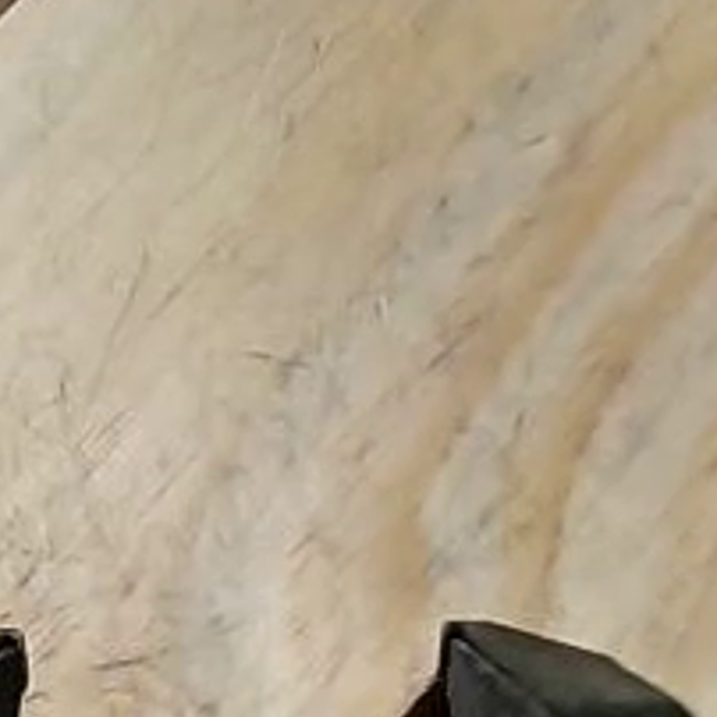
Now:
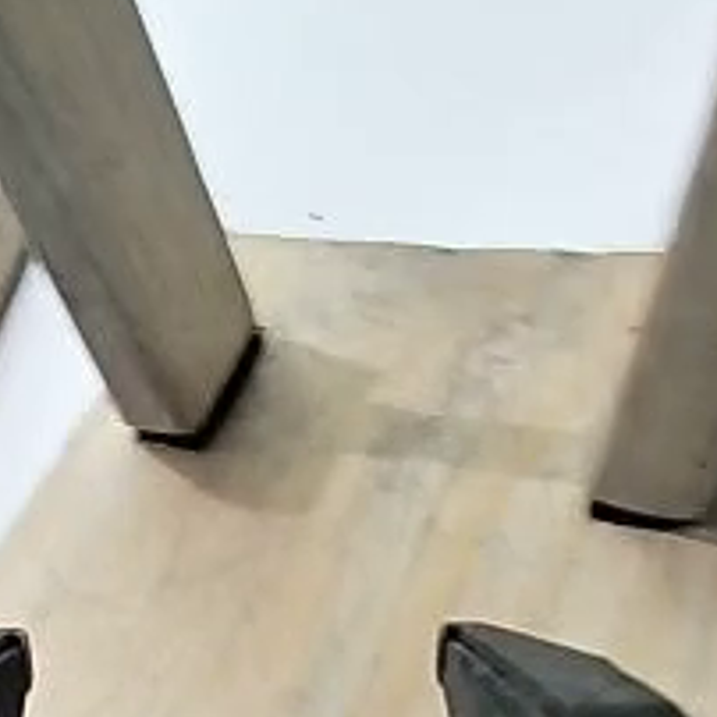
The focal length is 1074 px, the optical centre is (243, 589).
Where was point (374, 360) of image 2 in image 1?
out of view
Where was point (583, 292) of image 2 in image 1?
out of view
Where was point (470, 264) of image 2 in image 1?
out of view
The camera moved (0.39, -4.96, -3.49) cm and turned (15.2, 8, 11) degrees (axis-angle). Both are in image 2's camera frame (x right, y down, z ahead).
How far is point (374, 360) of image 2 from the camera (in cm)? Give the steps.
Match in image 1: out of view, so can't triangulate
Depth: about 21.3 cm
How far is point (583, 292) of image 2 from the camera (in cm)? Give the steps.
Match in image 1: out of view, so can't triangulate
Depth: about 21.0 cm
